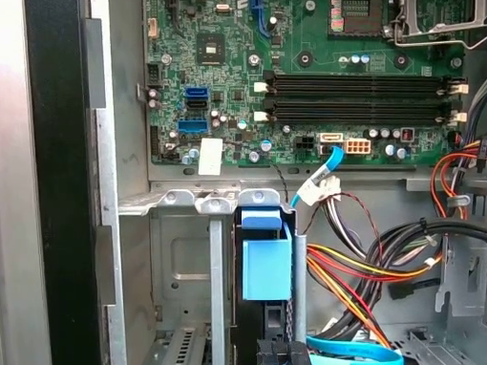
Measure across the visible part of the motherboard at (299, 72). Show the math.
Real size: about 24.0 cm
Endpoints: (148, 72), (461, 72)
Size in pixels = 461 - 148 = 313 px
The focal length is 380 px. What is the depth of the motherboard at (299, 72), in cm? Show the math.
Distance = focal length * real size / size in pixels = 380 * 24.0 / 313 = 29.1 cm
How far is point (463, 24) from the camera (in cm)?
26.8
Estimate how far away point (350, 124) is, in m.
0.291
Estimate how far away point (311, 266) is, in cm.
26.4
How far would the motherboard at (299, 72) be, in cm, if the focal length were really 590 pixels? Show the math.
Distance = focal length * real size / size in pixels = 590 * 24.0 / 313 = 45.2 cm
